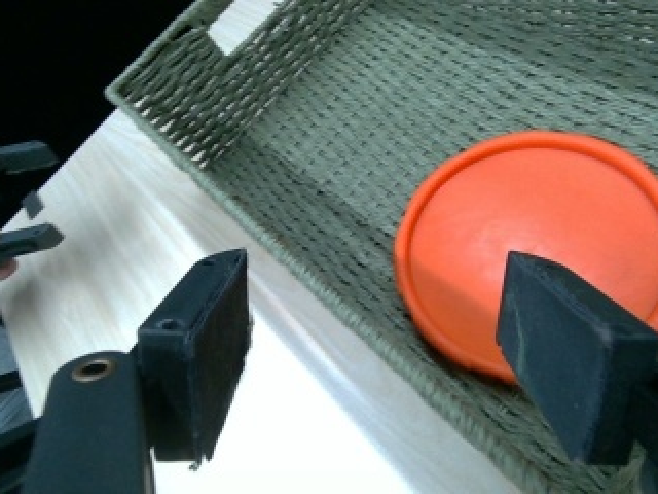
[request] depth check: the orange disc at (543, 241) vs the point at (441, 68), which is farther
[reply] The point at (441, 68).
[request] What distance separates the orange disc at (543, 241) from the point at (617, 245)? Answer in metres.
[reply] 0.035 m.
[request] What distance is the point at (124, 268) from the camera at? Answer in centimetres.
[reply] 42.5 cm.
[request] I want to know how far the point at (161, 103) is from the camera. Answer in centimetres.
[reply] 35.4 cm.
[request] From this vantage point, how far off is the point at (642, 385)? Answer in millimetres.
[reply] 68 mm.
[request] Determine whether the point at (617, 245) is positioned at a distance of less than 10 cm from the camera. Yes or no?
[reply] No.
